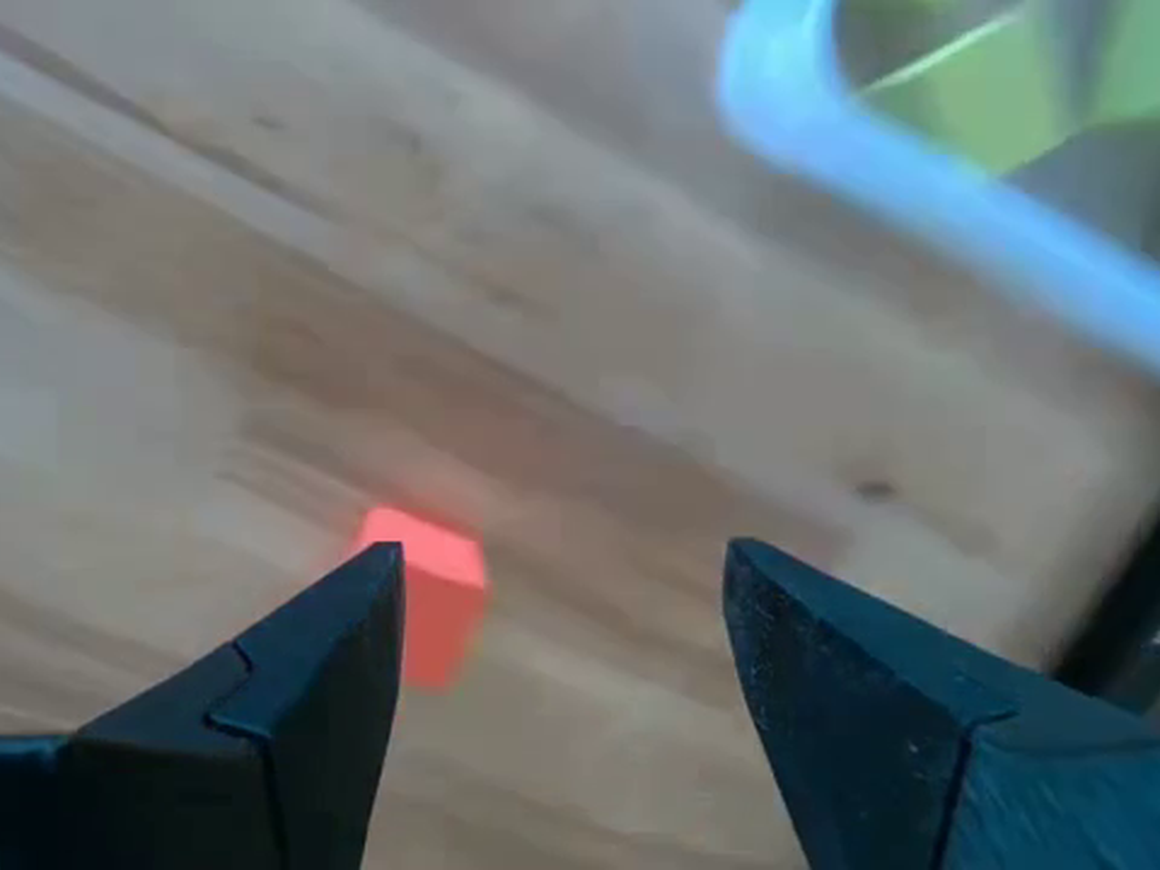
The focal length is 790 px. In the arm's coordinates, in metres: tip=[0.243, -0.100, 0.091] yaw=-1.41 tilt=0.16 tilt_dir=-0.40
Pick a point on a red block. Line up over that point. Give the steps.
Red block: pixel (424, 581)
Where the gripper would land: (504, 418)
Offset right in the image ~ -0.022 m
Offset up in the image ~ -0.032 m
Image right, in the arm's axes = (cos(yaw), sin(yaw)) = (cos(-1.41), sin(-1.41)) = (0.160, -0.987)
Image up, in the arm's axes = (-sin(yaw), cos(yaw)) = (0.987, 0.160)
Move = offset right * image right + offset up * image up = -0.022 * (0.160, -0.987) + (-0.032) * (0.987, 0.160) = (-0.035, 0.017) m
New position = tip + move = (0.243, -0.100) + (-0.035, 0.017) = (0.208, -0.083) m
Distance to move = sqrt((-0.035)**2 + 0.017**2) = 0.039 m
Lined up to begin with (within 0.02 m)? 0.039 >= 0.02, so no
